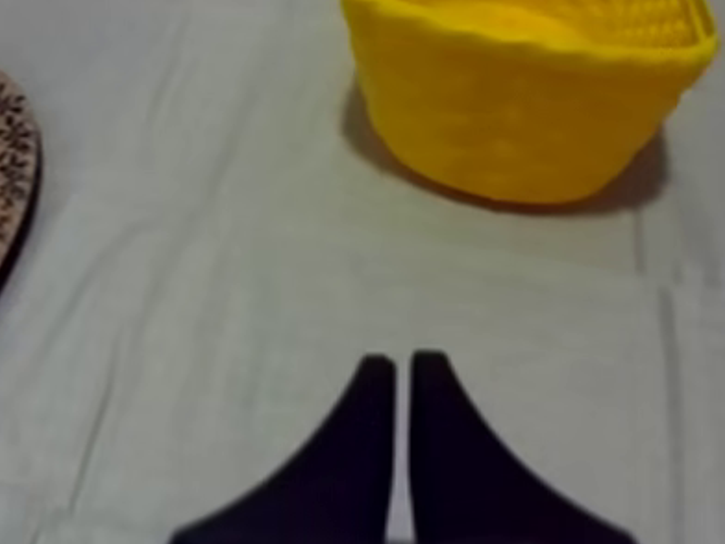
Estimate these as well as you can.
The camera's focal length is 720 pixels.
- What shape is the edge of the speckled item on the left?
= Curved, like part of a circle
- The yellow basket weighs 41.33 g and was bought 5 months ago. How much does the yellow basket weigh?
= 41.33 g
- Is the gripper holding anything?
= No, the gripper isn't holding anything.
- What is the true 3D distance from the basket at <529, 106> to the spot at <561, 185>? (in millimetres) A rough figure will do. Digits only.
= 59
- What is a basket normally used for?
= A basket is normally used for holding or carrying things.
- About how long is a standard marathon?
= A standard marathon is about 42.2 kilometres long.
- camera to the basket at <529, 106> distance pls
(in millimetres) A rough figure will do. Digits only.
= 295
